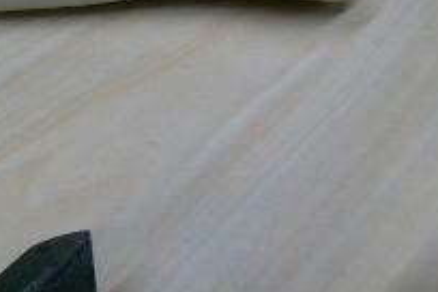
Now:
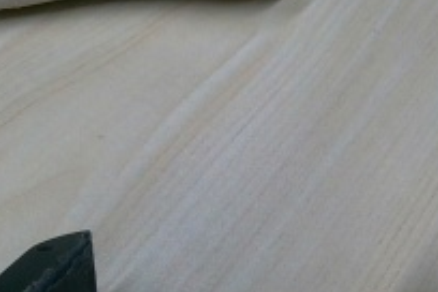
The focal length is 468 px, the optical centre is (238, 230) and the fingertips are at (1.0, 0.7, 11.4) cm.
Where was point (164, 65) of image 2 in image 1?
[219, 74]
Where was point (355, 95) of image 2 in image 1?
[414, 119]
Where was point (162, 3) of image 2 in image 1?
[220, 10]
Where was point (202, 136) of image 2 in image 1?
[255, 150]
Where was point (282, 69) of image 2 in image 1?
[340, 87]
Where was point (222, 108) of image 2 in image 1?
[276, 123]
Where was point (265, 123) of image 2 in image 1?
[319, 141]
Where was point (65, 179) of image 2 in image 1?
[115, 183]
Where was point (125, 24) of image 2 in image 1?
[183, 30]
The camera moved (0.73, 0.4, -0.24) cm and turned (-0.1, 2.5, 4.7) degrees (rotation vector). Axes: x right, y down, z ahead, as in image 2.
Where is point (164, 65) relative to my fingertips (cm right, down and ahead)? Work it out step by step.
In image 1: (219, 74)
Lens distortion: small
Corrected for the turn = (219, 74) rotated by (0.1, -2.5, -4.7) degrees = (186, 76)
Parallax in x = 186 - 164 = 22 px
Pixels from centre = 186 - 238 = -52 px
Depth = (focal length * move right - pixels from centre * move ahead) / parallax = (468 * 0.73 - (-52) * (-0.24)) / 22 = (341.64 - 12.48) / 22 = 329.16 / 22 = 15.0 cm
Right of the camera = (x - centre x) * depth / focal length = (164 - 238) * 15.0 / 468 = -2.4 cm
Down from the camera = (y - centre y) * depth / focal length = (65 - 230) * 15.0 / 468 = -5.3 cm
Offset = (right, down, depth) - fingertips = (-2.4, -5.3, 15.0) - (1.0, 0.7, 11.4) = (-3.4, -6.0, 3.6) cm
Is that point where the fingertips would close? no
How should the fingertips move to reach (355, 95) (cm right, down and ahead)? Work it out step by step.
In image 1: (414, 119)
Lens distortion: small
Corrected for the turn = (414, 119) rotated by (0.1, -2.5, -4.7) degrees = (382, 107)
Parallax in x = 382 - 355 = 27 px
Pixels from centre = 382 - 238 = 144 px
Depth = (focal length * move right - pixels from centre * move ahead) / parallax = (468 * 0.73 - 144 * (-0.24)) / 27 = (341.64 - (-34.56)) / 27 = 376.2 / 27 = 13.9 cm
Right of the camera = (x - centre x) * depth / focal length = (355 - 238) * 13.9 / 468 = 3.5 cm
Down from the camera = (y - centre y) * depth / focal length = (95 - 230) * 13.9 / 468 = -4.0 cm
Offset = (right, down, depth) - fingertips = (3.5, -4.0, 13.9) - (1.0, 0.7, 11.4) = (2.5, -4.7, 2.5) cm
Is that point where the fingertips would close? no
